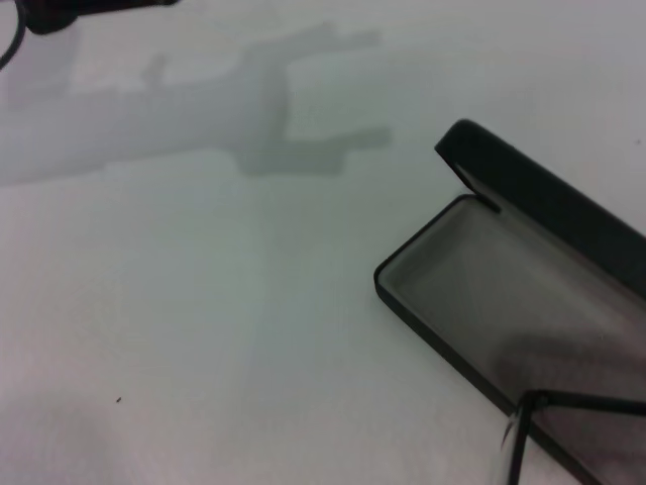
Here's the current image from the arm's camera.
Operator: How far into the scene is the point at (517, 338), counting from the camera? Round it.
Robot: 26 cm
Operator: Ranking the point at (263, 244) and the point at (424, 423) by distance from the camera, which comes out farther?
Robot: the point at (263, 244)
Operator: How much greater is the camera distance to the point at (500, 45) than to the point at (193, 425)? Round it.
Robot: 9 cm
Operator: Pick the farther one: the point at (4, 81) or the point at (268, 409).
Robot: the point at (4, 81)
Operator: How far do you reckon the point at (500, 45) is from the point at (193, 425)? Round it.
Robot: 27 cm
